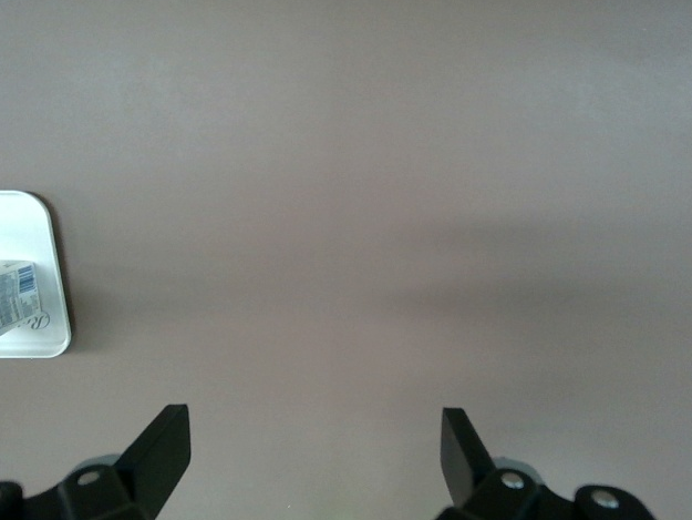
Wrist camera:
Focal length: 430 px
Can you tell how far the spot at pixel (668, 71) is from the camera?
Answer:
~48.9 cm.
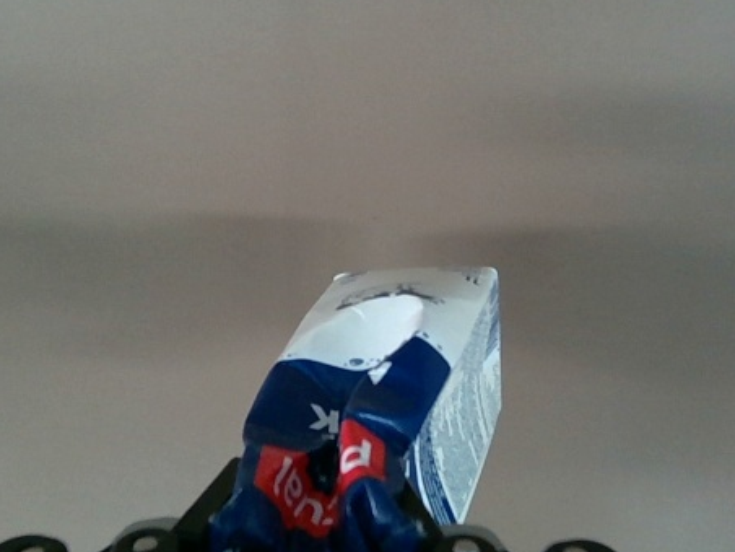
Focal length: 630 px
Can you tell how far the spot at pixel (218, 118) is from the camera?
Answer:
~39.2 cm.
